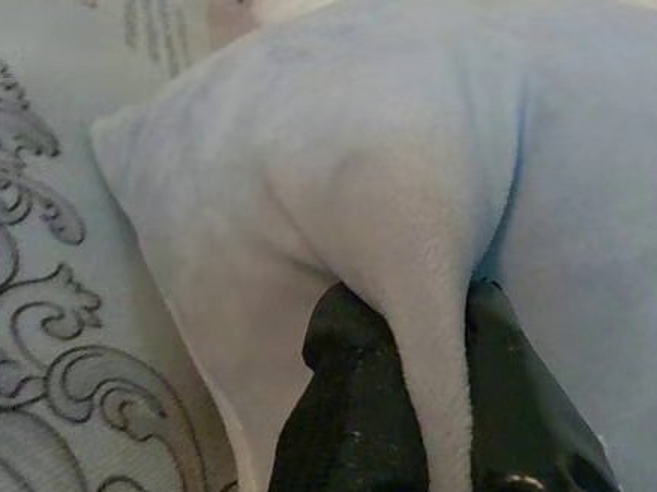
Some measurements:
nearer item, pixel x=422, y=314 vs pixel x=15, y=194 - pixel x=422, y=314
distance pixel x=450, y=161 to pixel x=308, y=212 - 2.5 centimetres
closest to lens, pixel x=450, y=161 or pixel x=186, y=293 - pixel x=450, y=161
pixel x=308, y=212 depth - 9.8 centimetres
camera depth of pixel x=128, y=258 - 21.7 centimetres
lens-to-pixel x=159, y=63 distance - 36.7 centimetres
